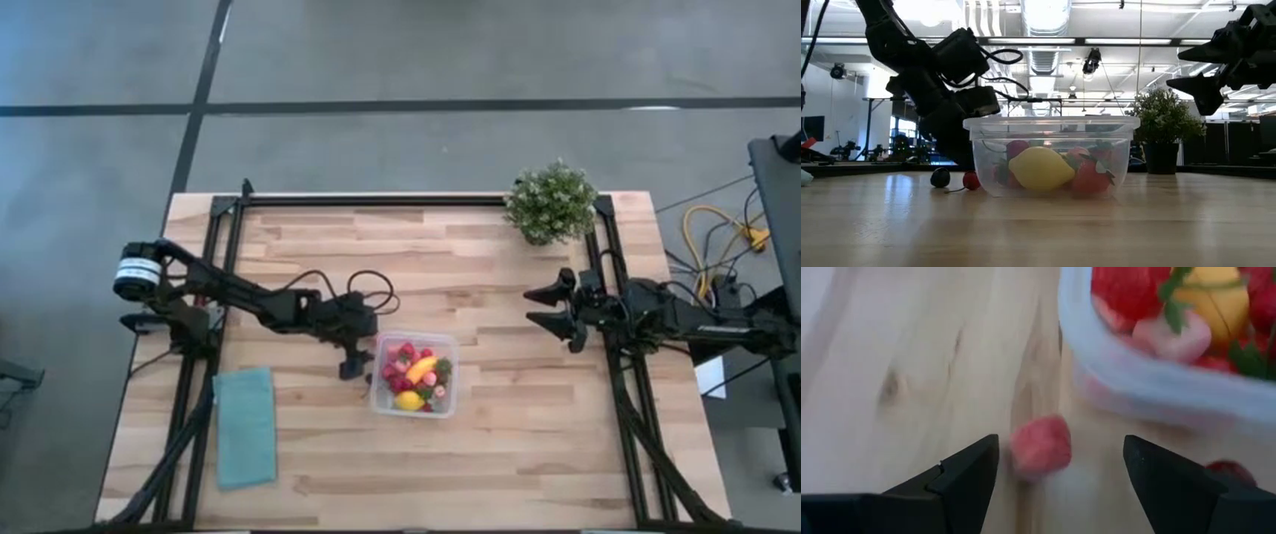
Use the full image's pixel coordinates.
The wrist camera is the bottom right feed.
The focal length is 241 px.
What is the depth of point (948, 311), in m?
0.135
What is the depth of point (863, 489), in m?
0.103
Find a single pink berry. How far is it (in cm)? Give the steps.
Pixel: (1040, 447)
Endpoints: (1012, 458), (1070, 436)
Apparent size = √((1070 − 1012)² + (458 − 436)²) = 62 px
Actual size ≈ 2.6 cm
Depth = focal length × actual size ÷ apparent size = 241 × 2.6 ÷ 62 = 10.1 cm
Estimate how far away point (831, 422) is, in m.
0.110
